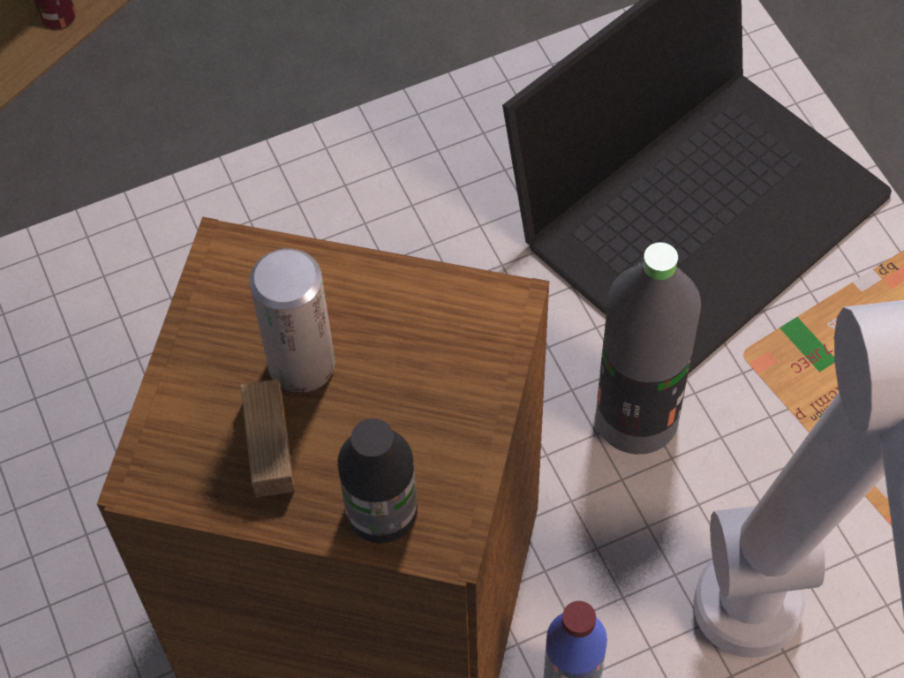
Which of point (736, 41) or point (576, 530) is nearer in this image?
point (576, 530)

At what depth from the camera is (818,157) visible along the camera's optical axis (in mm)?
2015

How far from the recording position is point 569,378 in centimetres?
188.9

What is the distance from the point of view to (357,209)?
200.6 cm

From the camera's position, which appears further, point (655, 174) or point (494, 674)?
point (655, 174)

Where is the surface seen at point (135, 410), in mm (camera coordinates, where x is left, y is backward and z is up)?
(249, -1382, -57)

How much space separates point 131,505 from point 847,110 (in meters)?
2.139

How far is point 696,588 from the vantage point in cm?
173.9

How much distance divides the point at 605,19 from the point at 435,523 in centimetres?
98.9

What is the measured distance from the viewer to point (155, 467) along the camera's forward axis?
53.43 inches

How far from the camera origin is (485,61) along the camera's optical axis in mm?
2112

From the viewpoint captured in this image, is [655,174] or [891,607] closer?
[891,607]

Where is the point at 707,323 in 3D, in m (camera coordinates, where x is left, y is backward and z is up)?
(-0.277, -1.906, 0.017)

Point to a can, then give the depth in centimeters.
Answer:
(293, 320), 128.8 centimeters

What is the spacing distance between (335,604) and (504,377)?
8.86 inches

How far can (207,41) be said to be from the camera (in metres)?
3.289

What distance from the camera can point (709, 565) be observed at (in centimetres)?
173.9

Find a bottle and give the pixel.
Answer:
(576, 644)

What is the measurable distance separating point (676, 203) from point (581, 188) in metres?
0.111
